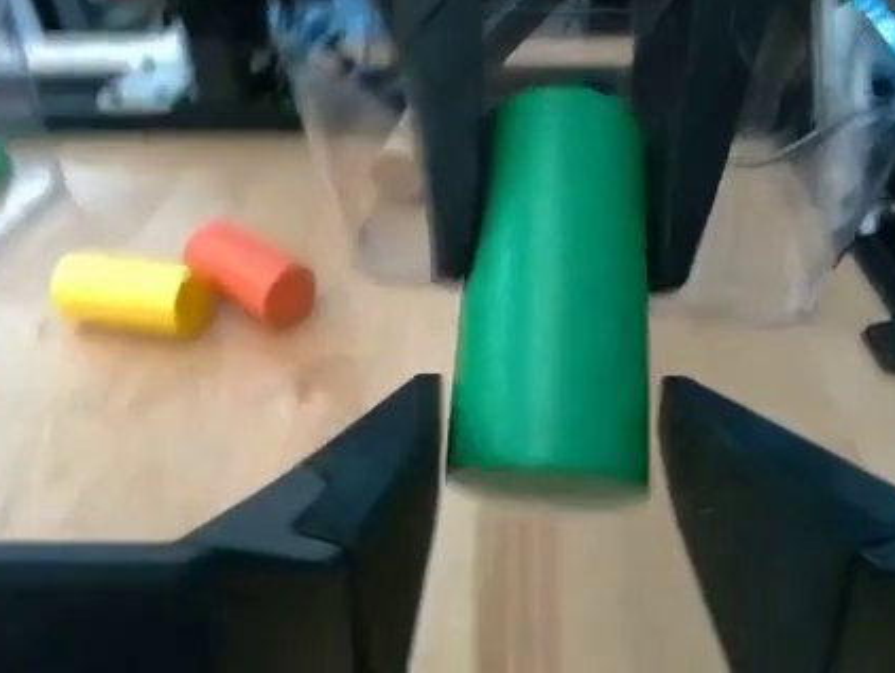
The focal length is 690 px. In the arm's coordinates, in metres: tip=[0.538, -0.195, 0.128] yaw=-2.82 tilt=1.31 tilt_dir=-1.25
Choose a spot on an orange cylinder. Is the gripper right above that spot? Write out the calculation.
Orange cylinder: pixel (234, 260)
Spot straight below the gripper: (551, 417)
Offset right in the picture ≈ -0.124 m
Offset up in the picture ≈ 0.181 m
Picture right, in the arm's axes = (cos(yaw), sin(yaw)) = (cos(-2.82), sin(-2.82)) = (-0.949, -0.316)
Picture up, in the arm's axes = (-sin(yaw), cos(yaw)) = (0.316, -0.949)
Move = offset right × picture right + offset up × picture up = -0.124 × (-0.949, -0.316) + 0.181 × (0.316, -0.949) = (0.175, -0.133) m
New position = tip + move = (0.538, -0.195) + (0.175, -0.133) = (0.713, -0.328) m
Distance to move = √(0.175² + (-0.133)²) = 0.220 m
Lined up (within 0.02 m)? 0.220 ≥ 0.02, so no
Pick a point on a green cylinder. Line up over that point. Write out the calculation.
Green cylinder: pixel (550, 376)
Spot straight below the gripper: (551, 417)
Offset right in the picture ≈ -0.002 m
Offset up in the picture ≈ -0.012 m (measured in the arm's xy plane; from this camera angle, the point appears above the landing spot)
Picture right, in the arm's axes = (cos(yaw), sin(yaw)) = (cos(-2.82), sin(-2.82)) = (-0.949, -0.316)
Picture up, in the arm's axes = (-sin(yaw), cos(yaw)) = (0.316, -0.949)
Move = offset right × picture right + offset up × picture up = -0.002 × (-0.949, -0.316) + (-0.012) × (0.316, -0.949) = (-0.002, 0.012) m
New position = tip + move = (0.538, -0.195) + (-0.002, 0.012) = (0.536, -0.183) m
Distance to move = √((-0.002)² + 0.012²) = 0.012 m
Already lined up (within 0.02 m)? 0.012 < 0.02, so yes
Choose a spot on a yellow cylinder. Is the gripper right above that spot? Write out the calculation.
Yellow cylinder: pixel (138, 294)
Spot straight below the gripper: (551, 417)
Offset right in the picture ≈ -0.161 m
Offset up in the picture ≈ 0.161 m
Picture right, in the arm's axes = (cos(yaw), sin(yaw)) = (cos(-2.82), sin(-2.82)) = (-0.949, -0.316)
Picture up, in the arm's axes = (-sin(yaw), cos(yaw)) = (0.316, -0.949)
Move = offset right × picture right + offset up × picture up = -0.161 × (-0.949, -0.316) + 0.161 × (0.316, -0.949) = (0.204, -0.102) m
New position = tip + move = (0.538, -0.195) + (0.204, -0.102) = (0.742, -0.297) m
Distance to move = √(0.204² + (-0.102)²) = 0.228 m
Lined up (within 0.02 m)? 0.228 ≥ 0.02, so no
